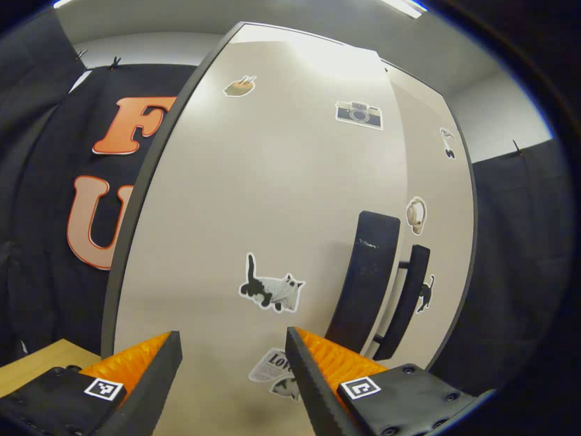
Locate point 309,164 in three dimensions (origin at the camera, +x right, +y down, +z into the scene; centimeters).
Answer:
(1.9, -5.4, 19.8)

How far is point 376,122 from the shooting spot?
0.202 metres

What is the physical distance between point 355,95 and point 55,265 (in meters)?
1.007

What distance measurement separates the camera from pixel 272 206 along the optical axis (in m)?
0.191

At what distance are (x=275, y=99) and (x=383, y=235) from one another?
7.68 inches

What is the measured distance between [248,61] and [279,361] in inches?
16.08

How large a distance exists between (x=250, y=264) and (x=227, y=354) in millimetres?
100

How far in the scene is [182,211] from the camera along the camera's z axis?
19.7cm

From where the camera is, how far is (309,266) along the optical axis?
17.7 cm

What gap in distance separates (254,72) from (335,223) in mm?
241

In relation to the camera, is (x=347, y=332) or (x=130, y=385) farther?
(x=347, y=332)

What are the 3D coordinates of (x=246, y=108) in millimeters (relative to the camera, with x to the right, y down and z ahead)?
(-41, -139, 220)

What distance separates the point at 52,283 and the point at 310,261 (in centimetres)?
94.5

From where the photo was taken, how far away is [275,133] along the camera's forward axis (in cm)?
20.9

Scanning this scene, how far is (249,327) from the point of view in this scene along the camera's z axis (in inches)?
6.63

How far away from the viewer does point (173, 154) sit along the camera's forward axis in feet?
0.698

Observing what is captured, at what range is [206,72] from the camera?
24.5 centimetres

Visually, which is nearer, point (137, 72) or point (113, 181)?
point (113, 181)

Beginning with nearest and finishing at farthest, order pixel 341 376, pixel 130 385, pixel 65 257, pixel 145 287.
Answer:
pixel 130 385, pixel 341 376, pixel 145 287, pixel 65 257

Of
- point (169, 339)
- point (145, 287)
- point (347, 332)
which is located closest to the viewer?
point (169, 339)

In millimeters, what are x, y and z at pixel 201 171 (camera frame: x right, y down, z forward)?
(-85, -53, 205)

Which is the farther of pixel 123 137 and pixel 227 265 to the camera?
pixel 123 137

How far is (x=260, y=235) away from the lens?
0.186 m
